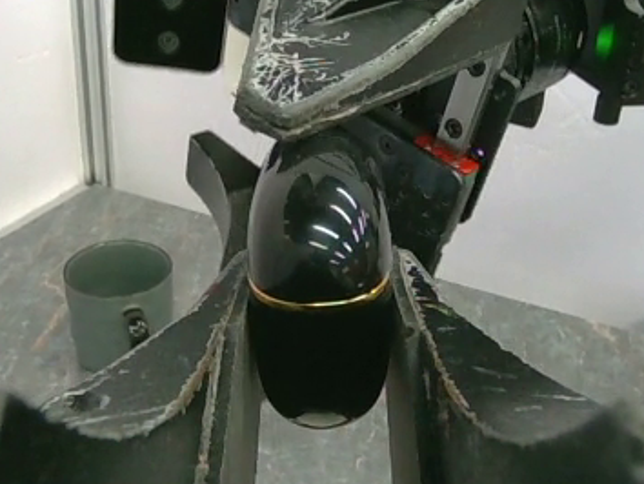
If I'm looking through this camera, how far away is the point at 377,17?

~15.1 cm

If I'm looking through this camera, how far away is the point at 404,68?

~13.9 cm

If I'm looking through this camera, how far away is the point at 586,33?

~26.4 cm

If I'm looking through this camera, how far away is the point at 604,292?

~77.5 cm

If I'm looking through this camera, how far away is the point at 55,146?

~89.9 cm

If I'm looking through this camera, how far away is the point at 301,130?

~12.3 cm

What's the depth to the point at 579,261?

~77.0 cm

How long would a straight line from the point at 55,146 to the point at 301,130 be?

~85.1 cm

